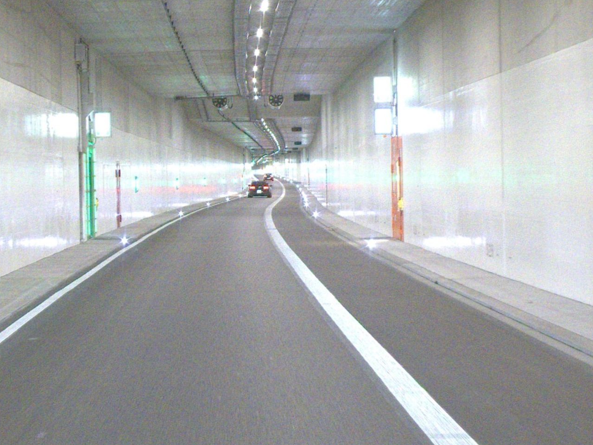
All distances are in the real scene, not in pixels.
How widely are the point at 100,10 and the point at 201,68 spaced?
53.8ft

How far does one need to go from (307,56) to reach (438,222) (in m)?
12.5

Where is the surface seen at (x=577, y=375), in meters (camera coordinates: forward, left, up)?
(13.25, -2.32, -1.25)

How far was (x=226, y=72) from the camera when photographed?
49531mm

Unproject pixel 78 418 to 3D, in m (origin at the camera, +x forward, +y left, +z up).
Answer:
(10.49, 1.45, -1.29)

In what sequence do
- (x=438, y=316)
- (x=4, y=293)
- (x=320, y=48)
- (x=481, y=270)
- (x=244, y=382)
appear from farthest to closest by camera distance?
(x=320, y=48), (x=481, y=270), (x=4, y=293), (x=438, y=316), (x=244, y=382)

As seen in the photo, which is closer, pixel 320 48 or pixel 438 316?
pixel 438 316

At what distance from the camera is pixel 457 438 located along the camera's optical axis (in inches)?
386

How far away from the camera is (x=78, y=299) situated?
68.3 ft

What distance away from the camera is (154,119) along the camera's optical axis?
58.9 meters

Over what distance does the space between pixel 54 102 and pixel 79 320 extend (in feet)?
41.2

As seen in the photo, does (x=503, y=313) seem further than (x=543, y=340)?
Yes

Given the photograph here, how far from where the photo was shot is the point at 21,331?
1617cm

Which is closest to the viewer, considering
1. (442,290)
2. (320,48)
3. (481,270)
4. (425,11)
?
(442,290)

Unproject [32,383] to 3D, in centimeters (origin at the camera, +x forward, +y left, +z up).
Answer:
(1219, 204, -123)

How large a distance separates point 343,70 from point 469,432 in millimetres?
39886

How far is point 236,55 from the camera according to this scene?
1699 inches

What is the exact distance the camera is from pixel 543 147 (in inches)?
844

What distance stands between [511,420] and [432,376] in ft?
7.38

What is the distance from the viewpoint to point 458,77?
29.5 meters

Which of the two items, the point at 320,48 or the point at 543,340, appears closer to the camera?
the point at 543,340

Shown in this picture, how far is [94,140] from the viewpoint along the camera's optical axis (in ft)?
122

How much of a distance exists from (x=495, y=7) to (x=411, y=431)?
52.2 feet
